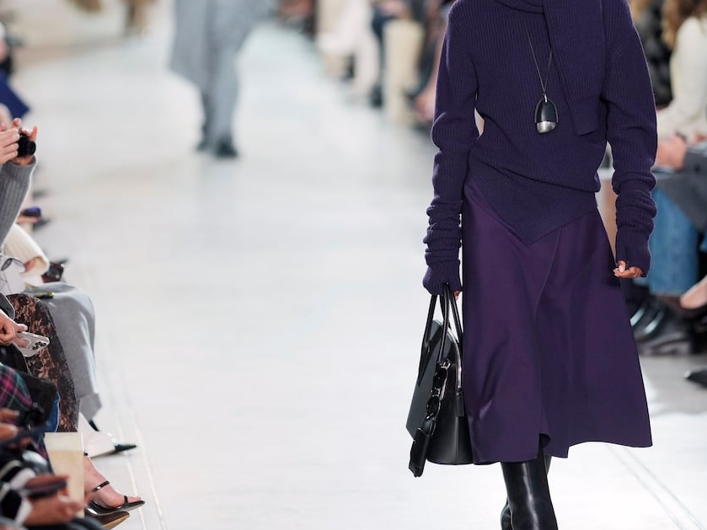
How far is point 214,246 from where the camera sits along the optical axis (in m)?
15.3

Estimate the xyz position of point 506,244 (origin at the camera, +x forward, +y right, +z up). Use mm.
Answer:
(7051, 273, 36)

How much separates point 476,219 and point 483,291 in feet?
0.44

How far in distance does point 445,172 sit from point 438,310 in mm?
6952

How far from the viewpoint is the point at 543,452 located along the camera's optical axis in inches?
282

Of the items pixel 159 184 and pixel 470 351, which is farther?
pixel 159 184

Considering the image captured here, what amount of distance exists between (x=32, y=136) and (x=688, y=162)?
3.87m

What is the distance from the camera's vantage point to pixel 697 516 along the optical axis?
847 cm

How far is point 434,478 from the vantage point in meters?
9.13

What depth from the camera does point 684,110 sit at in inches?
508

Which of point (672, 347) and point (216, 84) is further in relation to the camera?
point (216, 84)

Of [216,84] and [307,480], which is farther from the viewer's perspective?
[216,84]

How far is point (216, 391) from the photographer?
10.8 metres

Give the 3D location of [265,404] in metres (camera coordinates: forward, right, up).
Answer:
(10.51, -0.23, -0.37)

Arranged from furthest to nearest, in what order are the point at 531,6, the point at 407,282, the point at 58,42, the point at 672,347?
the point at 58,42 > the point at 407,282 > the point at 672,347 > the point at 531,6

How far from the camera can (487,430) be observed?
7010mm

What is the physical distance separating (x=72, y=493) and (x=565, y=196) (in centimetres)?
103

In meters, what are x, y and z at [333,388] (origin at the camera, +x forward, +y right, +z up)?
(10.86, -0.06, -0.34)

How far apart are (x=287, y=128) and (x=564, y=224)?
1536 centimetres

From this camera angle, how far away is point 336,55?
89.1ft

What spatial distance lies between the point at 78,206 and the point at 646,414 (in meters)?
9.96

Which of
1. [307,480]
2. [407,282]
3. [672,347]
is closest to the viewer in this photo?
[307,480]

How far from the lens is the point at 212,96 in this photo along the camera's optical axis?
1984 centimetres
